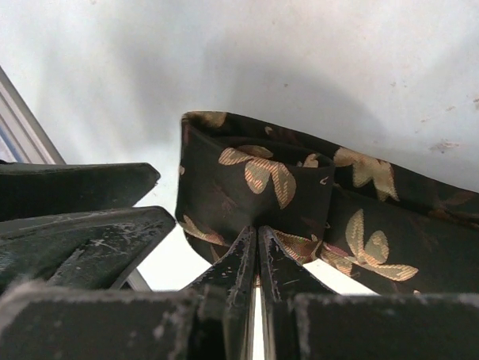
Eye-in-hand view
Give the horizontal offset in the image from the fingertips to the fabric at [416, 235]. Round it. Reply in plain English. With respect to the gripper tips, the lateral displacement of the fabric at [416, 235] is 6 cm right.
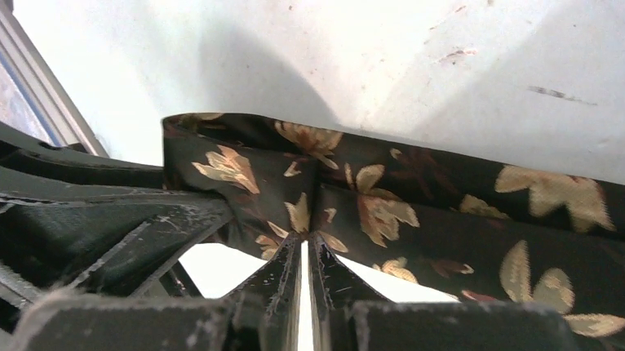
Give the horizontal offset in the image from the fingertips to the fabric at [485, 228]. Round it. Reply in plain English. With respect to the gripper tips, the lateral displacement of the fabric at [485, 228] is 6 cm right.
